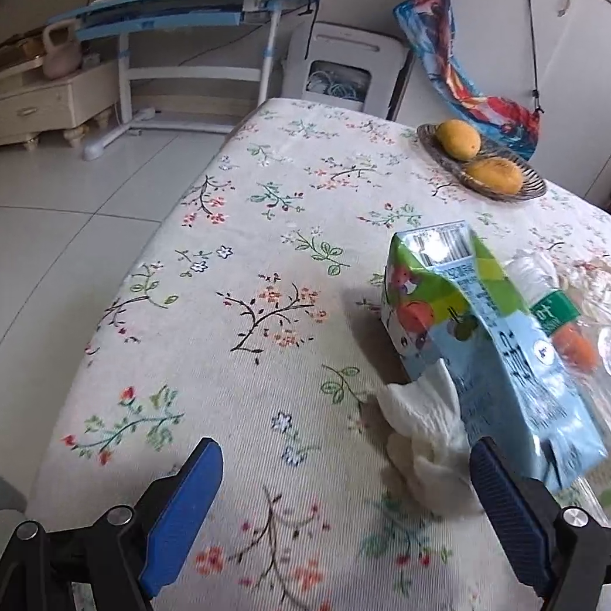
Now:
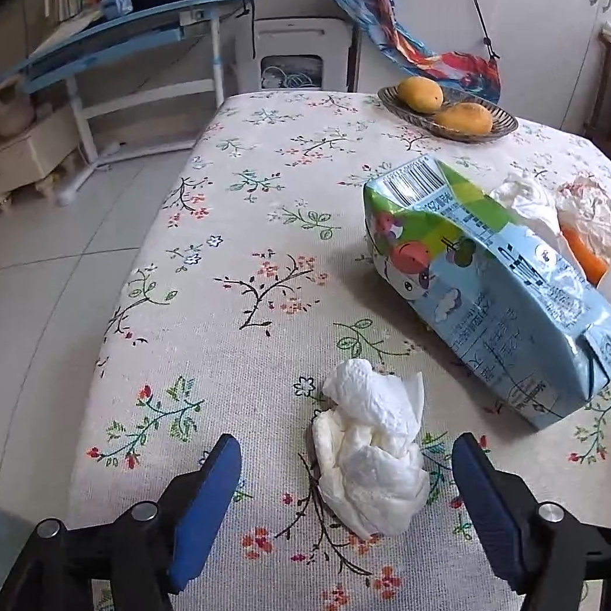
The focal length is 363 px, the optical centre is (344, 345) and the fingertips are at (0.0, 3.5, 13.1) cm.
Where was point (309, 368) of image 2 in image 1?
[290, 404]
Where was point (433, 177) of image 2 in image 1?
[462, 245]
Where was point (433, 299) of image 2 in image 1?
[423, 362]
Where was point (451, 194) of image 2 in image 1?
[473, 266]
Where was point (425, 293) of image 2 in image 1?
[417, 354]
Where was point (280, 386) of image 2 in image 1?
[259, 417]
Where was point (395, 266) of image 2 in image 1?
[398, 319]
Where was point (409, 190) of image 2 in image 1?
[435, 251]
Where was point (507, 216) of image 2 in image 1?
[518, 302]
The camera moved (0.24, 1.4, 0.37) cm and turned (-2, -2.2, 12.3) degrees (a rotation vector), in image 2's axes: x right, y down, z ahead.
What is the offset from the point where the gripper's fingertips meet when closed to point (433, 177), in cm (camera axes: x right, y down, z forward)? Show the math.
In image 1: (462, 245)
Lens distortion: too large to triangulate
Depth ≈ 14.5 cm
Right of the camera ≈ 4.0 cm
Down from the camera ≈ -7.5 cm
Offset = (right, down, depth) - fingertips = (4.0, -7.5, 14.5) - (0.0, 3.5, 13.1) = (4.0, -11.0, 1.4) cm
Between the fingers? no
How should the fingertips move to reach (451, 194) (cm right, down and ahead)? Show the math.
In image 1: (473, 266)
Lens distortion: too large to triangulate
Depth ≈ 14.2 cm
Right of the camera ≈ 4.6 cm
Down from the camera ≈ -6.6 cm
Offset = (right, down, depth) - fingertips = (4.6, -6.6, 14.2) - (0.0, 3.5, 13.1) = (4.6, -10.1, 1.1) cm
Between the fingers? no
